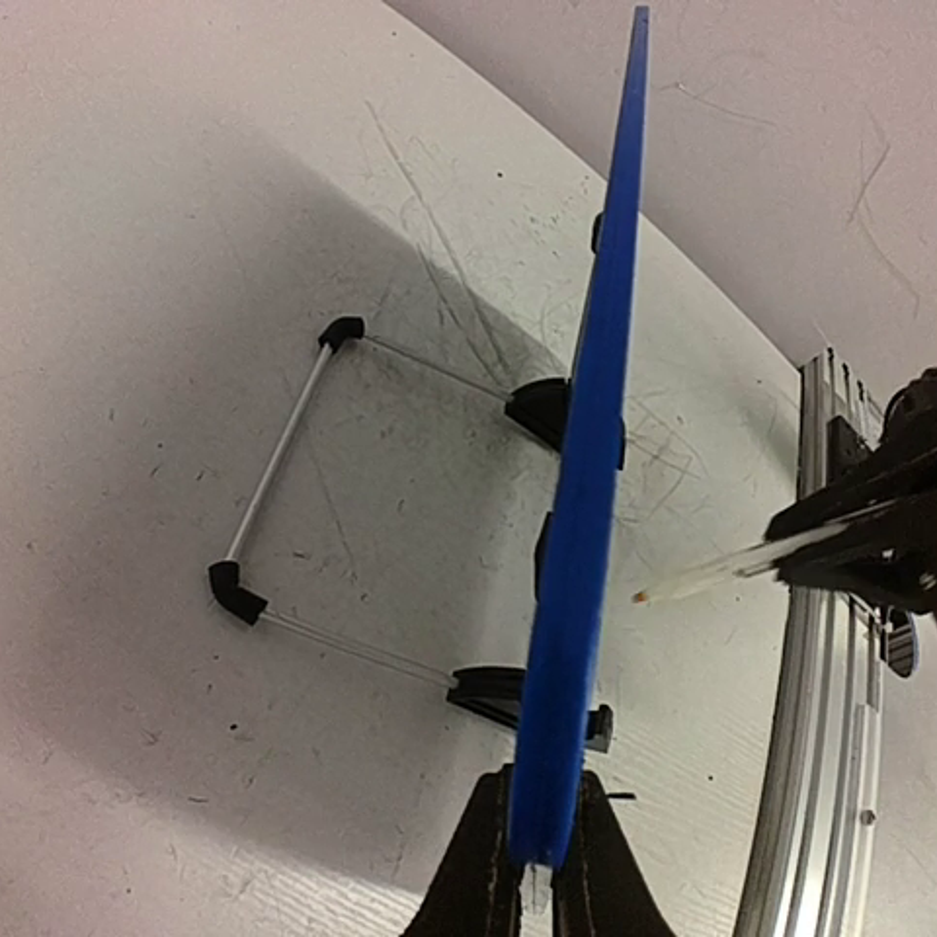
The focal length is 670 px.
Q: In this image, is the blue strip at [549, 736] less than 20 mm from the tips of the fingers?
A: no
